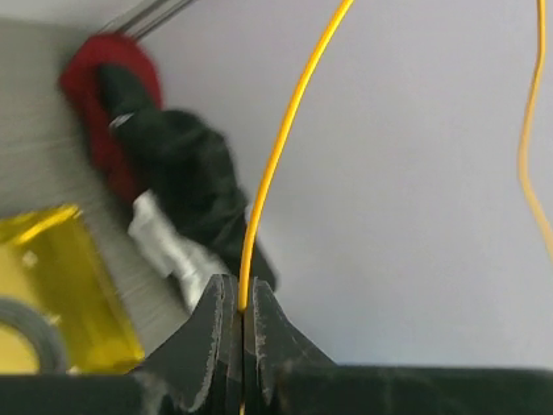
In camera coordinates, the spot at pixel x=115, y=182 has a depth of 569 mm.
Measured from the camera, the spot at pixel x=73, y=200 is 524 mm away.
Going straight from the spot at pixel x=502, y=145 to the spot at pixel x=162, y=121 covers 367 mm.
From the viewpoint of this photo, the spot at pixel x=406, y=86 is 599 mm away.
